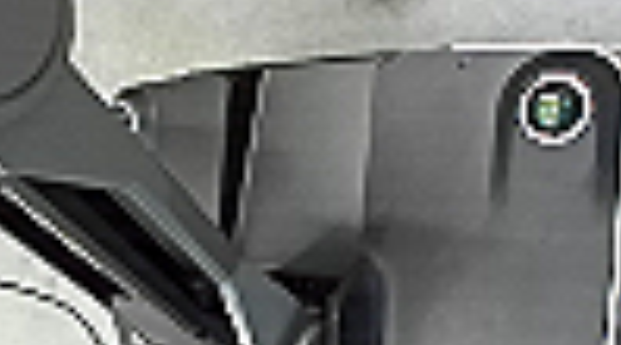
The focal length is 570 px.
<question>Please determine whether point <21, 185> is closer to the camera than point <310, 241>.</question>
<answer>Yes.</answer>
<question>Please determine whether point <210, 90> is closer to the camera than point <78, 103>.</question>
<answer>No.</answer>
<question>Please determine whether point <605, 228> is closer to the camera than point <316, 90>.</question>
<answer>Yes.</answer>
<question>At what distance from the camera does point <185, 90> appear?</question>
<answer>0.71 metres.</answer>
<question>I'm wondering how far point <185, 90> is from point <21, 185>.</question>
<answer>0.43 metres.</answer>
